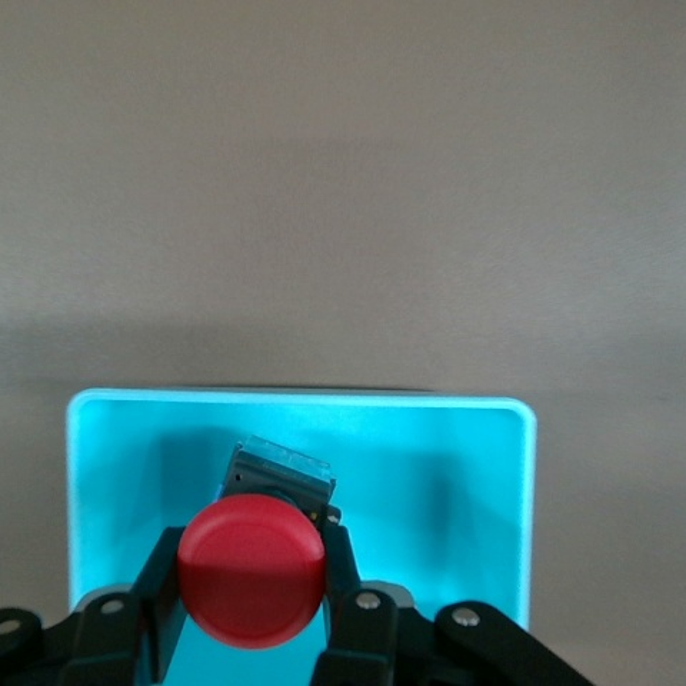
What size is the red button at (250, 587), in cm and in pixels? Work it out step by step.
Physical size ≈ 3.9 cm
Edges: (250, 495), (250, 648)
Size in the image = 648 - 495 = 153 px
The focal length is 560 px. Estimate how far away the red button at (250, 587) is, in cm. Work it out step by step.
Distance from the camera = focal length * physical size / size in the image = 560 * 3.9 / 153 = 14.3 cm
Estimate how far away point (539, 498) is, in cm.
24.1
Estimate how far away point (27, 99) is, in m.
0.240
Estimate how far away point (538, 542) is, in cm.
24.2
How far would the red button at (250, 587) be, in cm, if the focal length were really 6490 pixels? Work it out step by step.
Distance from the camera = focal length * physical size / size in the image = 6490 * 3.9 / 153 = 165.4 cm
